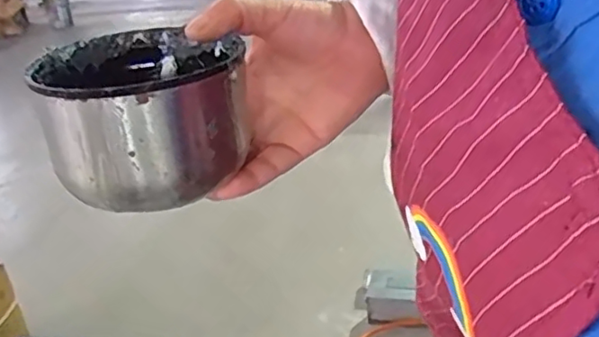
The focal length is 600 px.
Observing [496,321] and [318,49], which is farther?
[318,49]

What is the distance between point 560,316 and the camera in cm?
16.5

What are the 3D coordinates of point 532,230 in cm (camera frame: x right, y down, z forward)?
(6.8, 1.8, 17.5)

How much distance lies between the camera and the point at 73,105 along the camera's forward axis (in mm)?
248

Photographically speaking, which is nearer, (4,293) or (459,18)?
(459,18)

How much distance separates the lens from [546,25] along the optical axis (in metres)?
0.192

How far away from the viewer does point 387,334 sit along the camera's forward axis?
174.2 centimetres

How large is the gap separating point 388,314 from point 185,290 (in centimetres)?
70.0

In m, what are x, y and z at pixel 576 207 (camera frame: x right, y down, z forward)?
(0.074, 0.010, 0.159)

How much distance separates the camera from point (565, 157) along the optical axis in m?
0.165

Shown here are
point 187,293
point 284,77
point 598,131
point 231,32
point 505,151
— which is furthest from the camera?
point 187,293

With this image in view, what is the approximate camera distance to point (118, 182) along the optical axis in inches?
10.44

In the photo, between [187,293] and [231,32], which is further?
[187,293]

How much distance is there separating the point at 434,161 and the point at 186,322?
1.943m

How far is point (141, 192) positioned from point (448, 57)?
14.5 centimetres

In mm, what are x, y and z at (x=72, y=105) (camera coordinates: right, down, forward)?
(-94, -26, 248)

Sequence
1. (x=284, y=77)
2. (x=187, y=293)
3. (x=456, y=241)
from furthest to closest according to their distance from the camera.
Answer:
(x=187, y=293) > (x=284, y=77) > (x=456, y=241)

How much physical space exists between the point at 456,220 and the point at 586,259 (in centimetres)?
5.9

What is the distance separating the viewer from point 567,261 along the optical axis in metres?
0.163

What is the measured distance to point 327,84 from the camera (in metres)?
0.345

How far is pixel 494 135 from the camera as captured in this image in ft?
0.622

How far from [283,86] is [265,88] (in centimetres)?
1.1
